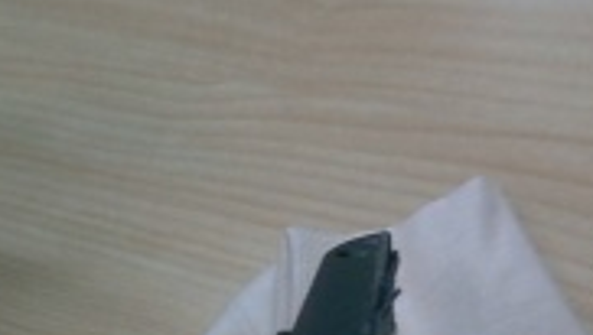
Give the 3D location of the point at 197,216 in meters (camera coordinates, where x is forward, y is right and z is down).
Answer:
(0.222, -0.028, 0.015)

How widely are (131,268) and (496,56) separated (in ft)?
0.426

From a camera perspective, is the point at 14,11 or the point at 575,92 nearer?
the point at 575,92

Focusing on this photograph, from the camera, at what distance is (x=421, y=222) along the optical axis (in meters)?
0.187

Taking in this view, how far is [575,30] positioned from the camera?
0.734 ft

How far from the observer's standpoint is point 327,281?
0.087 m

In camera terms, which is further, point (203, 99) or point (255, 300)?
point (203, 99)

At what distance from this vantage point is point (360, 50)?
0.256 metres

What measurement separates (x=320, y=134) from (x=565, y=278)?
0.096 meters

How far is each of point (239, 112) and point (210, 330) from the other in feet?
0.295

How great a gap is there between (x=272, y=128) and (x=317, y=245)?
0.195 ft

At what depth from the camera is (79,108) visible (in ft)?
0.949

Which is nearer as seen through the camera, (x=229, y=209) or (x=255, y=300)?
(x=255, y=300)

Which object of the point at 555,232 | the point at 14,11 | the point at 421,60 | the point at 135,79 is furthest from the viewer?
the point at 14,11

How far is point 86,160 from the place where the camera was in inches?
10.36

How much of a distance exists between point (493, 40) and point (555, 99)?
3.9 cm

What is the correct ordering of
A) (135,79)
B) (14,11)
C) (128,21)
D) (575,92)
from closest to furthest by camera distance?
(575,92) < (135,79) < (128,21) < (14,11)

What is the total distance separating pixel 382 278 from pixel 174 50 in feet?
0.740

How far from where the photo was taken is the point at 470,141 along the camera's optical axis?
20.3cm

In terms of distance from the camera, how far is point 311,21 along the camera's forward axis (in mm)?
281

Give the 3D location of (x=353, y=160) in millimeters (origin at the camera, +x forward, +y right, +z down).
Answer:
(216, 18, -2)

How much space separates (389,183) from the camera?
203 millimetres

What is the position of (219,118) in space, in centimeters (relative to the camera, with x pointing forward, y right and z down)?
(25.5, -2.4, -1.6)
